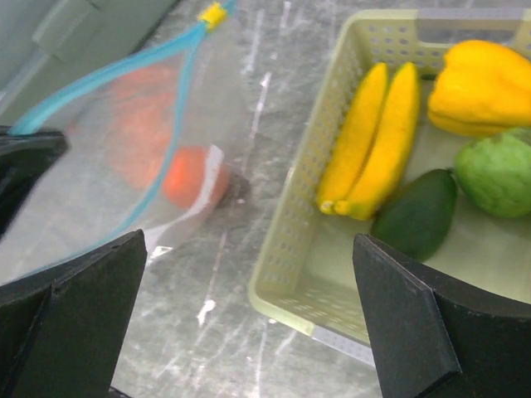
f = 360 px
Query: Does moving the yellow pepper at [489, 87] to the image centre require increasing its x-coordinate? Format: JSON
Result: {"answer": "no"}
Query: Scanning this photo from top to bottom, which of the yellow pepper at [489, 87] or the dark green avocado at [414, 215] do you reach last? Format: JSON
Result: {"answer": "the dark green avocado"}
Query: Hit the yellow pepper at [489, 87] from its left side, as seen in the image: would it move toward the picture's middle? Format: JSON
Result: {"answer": "no"}
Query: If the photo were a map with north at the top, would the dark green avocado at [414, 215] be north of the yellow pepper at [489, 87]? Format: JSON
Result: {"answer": "no"}
